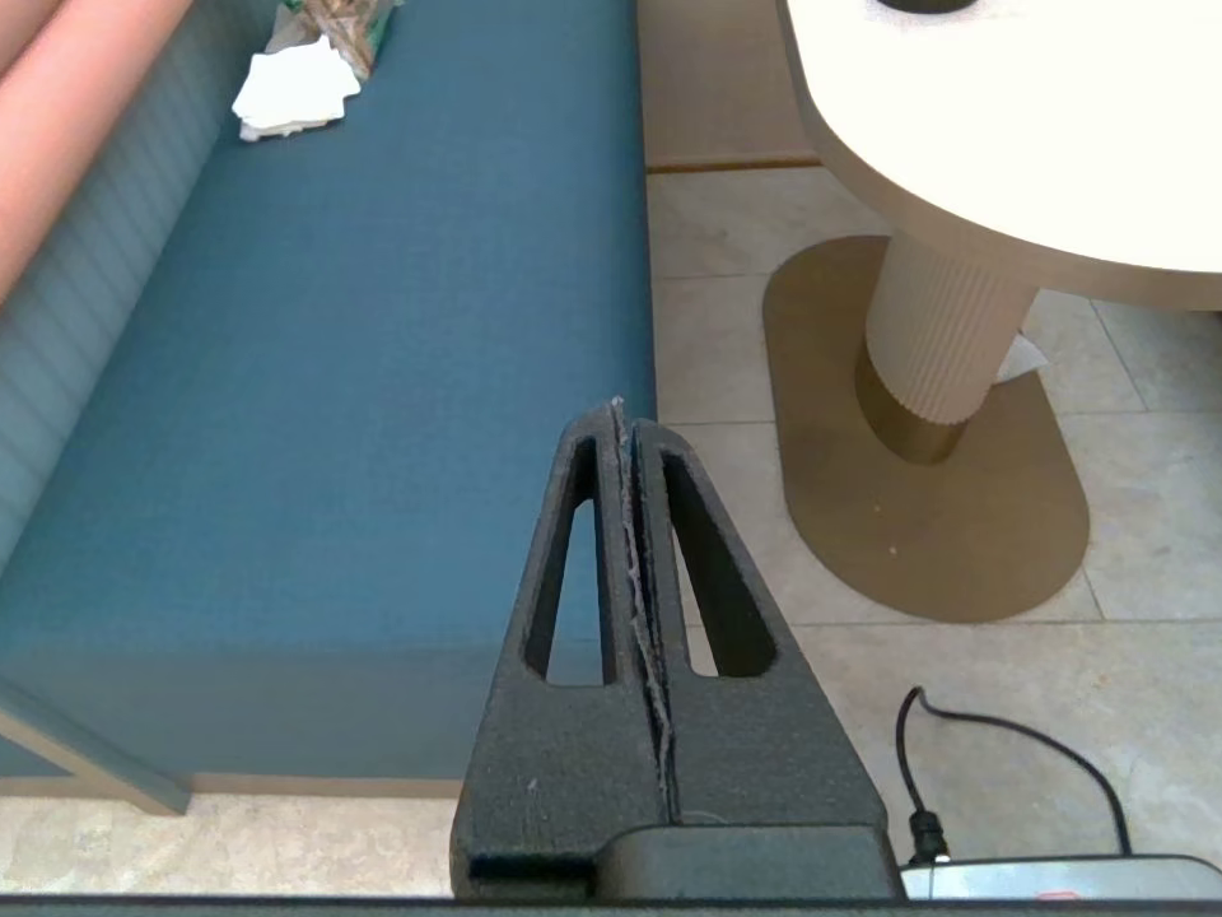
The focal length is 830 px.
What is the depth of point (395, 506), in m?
0.63
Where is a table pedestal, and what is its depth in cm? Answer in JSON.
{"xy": [933, 494], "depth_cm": 108.3}
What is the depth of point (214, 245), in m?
0.84
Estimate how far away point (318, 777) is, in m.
0.83
